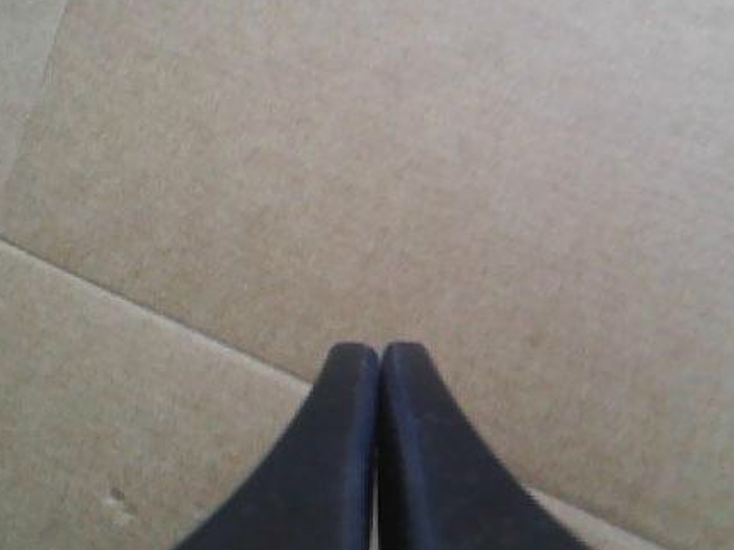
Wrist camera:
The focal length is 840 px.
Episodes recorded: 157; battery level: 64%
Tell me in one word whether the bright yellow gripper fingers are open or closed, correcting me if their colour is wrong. Black
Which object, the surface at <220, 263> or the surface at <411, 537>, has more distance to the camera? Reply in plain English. That would be the surface at <220, 263>.
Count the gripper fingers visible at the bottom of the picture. Two fingers
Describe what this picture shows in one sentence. A closed pair of dark gripper fingers points at a plain brown, cardboard-like surface crossed by a diagonal edge.
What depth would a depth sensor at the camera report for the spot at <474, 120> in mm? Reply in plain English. Close to 259 mm.
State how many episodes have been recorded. 157 episodes
